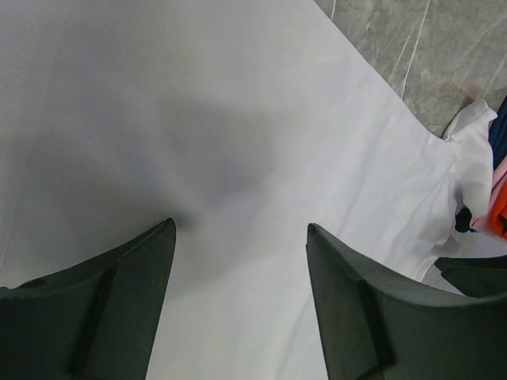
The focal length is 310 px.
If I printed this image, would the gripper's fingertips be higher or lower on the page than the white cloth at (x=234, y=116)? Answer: Lower
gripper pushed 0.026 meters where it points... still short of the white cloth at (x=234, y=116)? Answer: Yes
